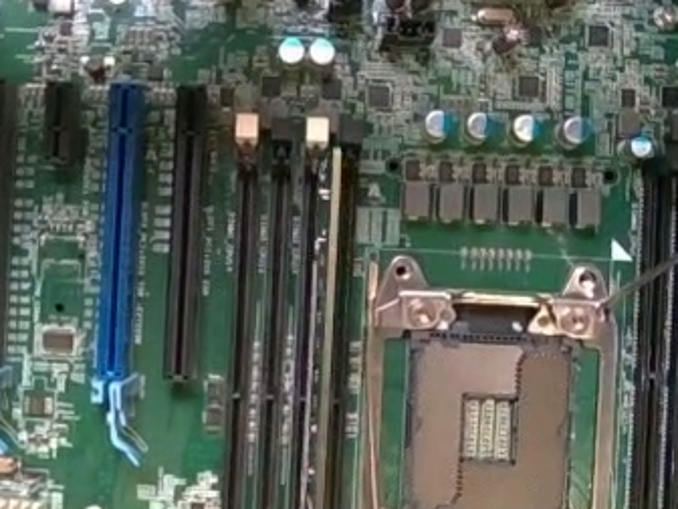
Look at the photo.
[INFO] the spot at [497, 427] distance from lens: 25cm.
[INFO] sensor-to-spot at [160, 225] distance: 25cm.
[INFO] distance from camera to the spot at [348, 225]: 25cm.
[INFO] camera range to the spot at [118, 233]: 24cm.
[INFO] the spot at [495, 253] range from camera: 25cm.
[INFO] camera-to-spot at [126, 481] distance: 24cm.
